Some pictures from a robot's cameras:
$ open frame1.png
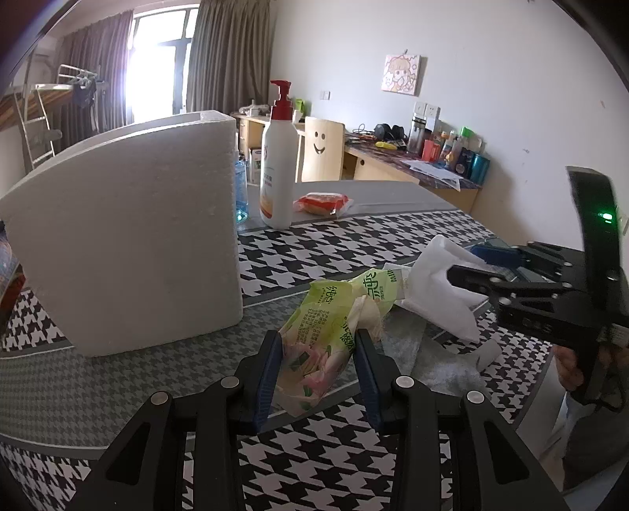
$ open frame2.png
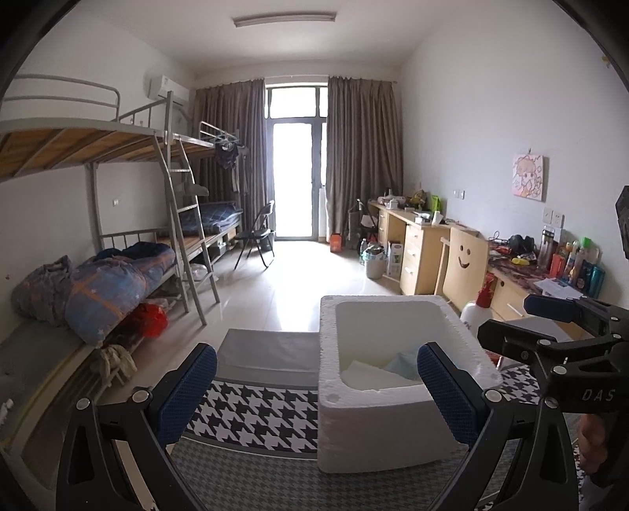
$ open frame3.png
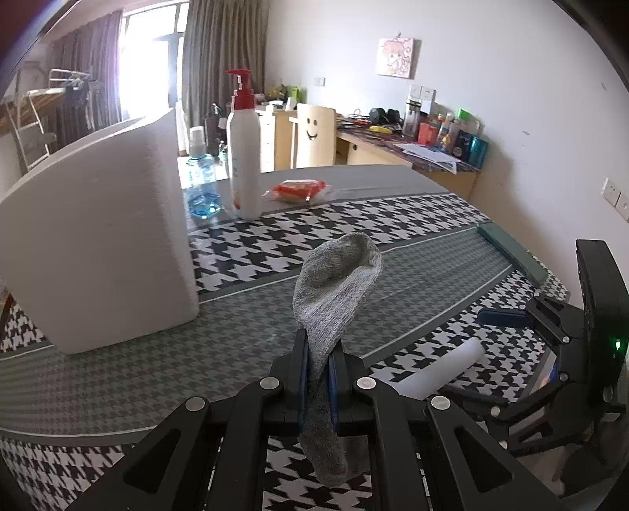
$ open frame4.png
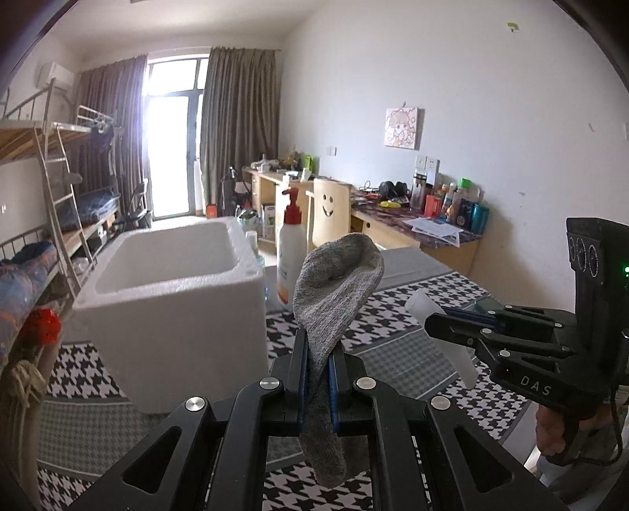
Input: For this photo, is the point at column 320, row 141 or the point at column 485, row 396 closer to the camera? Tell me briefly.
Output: Going with the point at column 485, row 396.
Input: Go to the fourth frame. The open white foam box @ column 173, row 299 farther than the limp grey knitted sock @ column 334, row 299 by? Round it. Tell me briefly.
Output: By about 3 cm.
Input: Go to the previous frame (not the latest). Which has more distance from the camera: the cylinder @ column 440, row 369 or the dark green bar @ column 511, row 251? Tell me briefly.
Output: the dark green bar
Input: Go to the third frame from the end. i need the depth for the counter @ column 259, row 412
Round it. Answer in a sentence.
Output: The camera is 31 cm from the counter @ column 259, row 412.
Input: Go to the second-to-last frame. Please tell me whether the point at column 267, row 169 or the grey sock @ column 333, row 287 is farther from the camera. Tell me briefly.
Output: Looks like the point at column 267, row 169.
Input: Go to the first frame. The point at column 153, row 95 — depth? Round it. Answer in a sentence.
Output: The depth is 207 cm.
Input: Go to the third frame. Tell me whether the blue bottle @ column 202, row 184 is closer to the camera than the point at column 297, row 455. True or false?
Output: false
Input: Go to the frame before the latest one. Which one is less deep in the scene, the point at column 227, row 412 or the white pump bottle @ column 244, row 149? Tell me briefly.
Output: Looks like the point at column 227, row 412.
